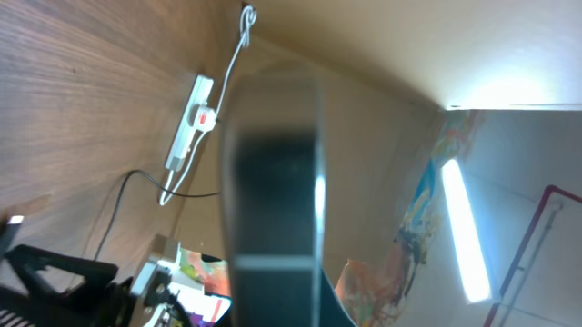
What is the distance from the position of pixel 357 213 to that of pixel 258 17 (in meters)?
0.742

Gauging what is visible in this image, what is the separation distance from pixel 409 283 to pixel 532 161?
1.582m

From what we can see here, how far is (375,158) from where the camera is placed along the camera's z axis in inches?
42.44

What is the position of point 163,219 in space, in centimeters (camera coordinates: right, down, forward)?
(-34.1, 14.6, 77.9)

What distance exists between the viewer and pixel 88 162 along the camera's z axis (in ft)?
0.986

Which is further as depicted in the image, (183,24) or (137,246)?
(137,246)

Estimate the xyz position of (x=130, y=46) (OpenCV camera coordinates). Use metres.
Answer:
(-0.162, -0.119, 0.295)

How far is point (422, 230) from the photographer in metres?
2.872

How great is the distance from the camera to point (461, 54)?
1.963ft

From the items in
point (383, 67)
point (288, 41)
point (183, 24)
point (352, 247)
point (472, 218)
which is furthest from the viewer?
point (472, 218)

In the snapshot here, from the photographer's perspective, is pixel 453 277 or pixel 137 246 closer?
pixel 137 246

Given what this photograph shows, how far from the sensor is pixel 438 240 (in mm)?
2885

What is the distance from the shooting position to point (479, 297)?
1.794m

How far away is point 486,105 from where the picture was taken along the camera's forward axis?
2.786 feet

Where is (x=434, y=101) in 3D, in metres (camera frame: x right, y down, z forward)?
(0.481, -0.214, 0.990)

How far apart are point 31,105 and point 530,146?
3305 millimetres

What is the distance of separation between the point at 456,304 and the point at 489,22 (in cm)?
325.5

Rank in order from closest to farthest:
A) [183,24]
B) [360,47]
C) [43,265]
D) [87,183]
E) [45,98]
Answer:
[45,98]
[43,265]
[87,183]
[183,24]
[360,47]

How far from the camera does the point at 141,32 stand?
30.4cm

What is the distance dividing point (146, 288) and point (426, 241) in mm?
3093

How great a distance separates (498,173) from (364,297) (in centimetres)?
173.0

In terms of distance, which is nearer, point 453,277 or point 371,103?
point 371,103

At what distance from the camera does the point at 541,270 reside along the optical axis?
2.454 meters
